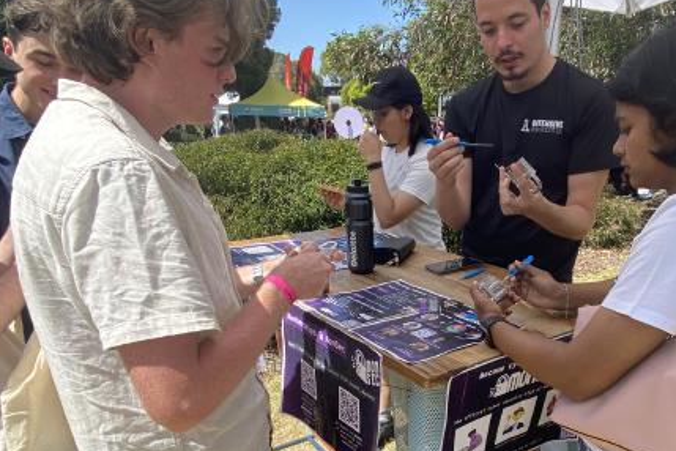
Find which of the water bottle and the point at <104, 387> lies farther from the camera. Return JSON.
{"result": "water bottle"}
Find which of the point at <561, 301> and the point at <125, 70> lies farther from the camera. Return JSON.
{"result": "point at <561, 301>"}
Estimate the distance between the camera and the point at <500, 100>. Report lengths in m. Return JSON.
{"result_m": 1.9}
How far is the point at <125, 70> to the water bottle near <360, 227> (m)? Return JSON.
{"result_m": 0.8}
In three-dimensional space, how far apart are the point at <104, 387> and the point at <500, 100> (m)? Return JSON.
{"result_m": 1.3}
